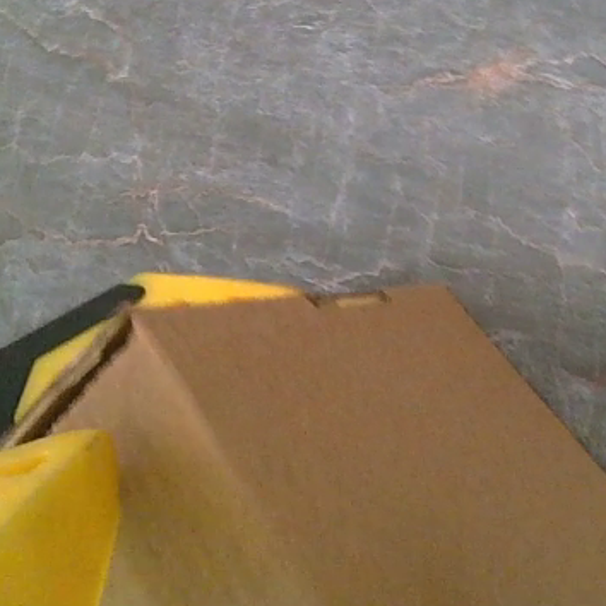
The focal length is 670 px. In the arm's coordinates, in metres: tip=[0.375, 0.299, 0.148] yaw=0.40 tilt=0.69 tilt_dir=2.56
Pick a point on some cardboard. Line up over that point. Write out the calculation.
Cardboard: pixel (343, 457)
Where the gripper would land: (515, 364)
Error right in the image ≈ -0.008 m
Error up in the image ≈ -0.003 m
Image right, in the arm's axes = (cos(yaw), sin(yaw)) = (cos(0.40), sin(0.40)) = (0.921, 0.389)
Image up, in the arm's axes = (-sin(yaw), cos(yaw)) = (-0.389, 0.921)
Move = error right * image right + error up * image up = -0.008 * (0.921, 0.389) + (-0.003) * (-0.389, 0.921) = (-0.006, -0.006) m
Goal = tip + move = (0.375, 0.299) + (-0.006, -0.006) = (0.369, 0.293) m
Length of the move = sqrt((-0.006)^2 + (-0.006)^2) = 0.008 m
Lined up before moving (within 0.02 m)? 0.008 < 0.02, so yes
